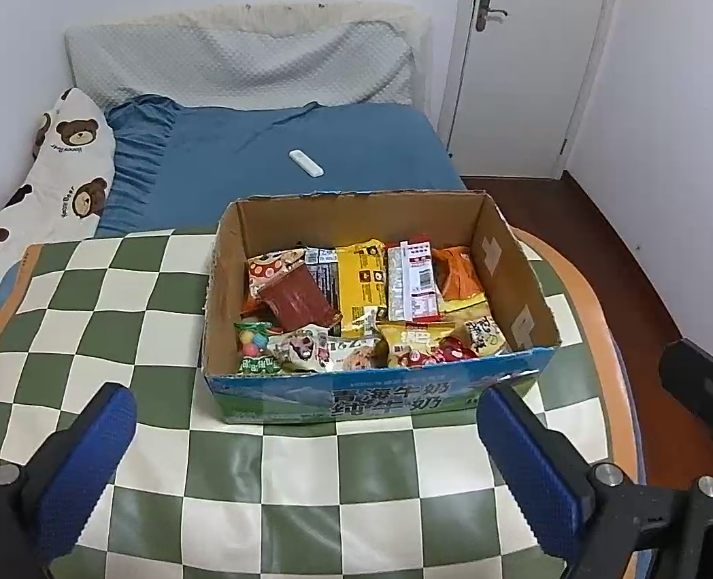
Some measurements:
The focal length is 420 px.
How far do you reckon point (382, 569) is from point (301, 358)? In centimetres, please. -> 23.5
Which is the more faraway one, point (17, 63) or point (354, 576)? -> point (17, 63)
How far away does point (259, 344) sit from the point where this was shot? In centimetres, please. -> 44.6
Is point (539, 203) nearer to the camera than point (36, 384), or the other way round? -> point (36, 384)
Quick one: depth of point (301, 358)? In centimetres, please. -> 41.4
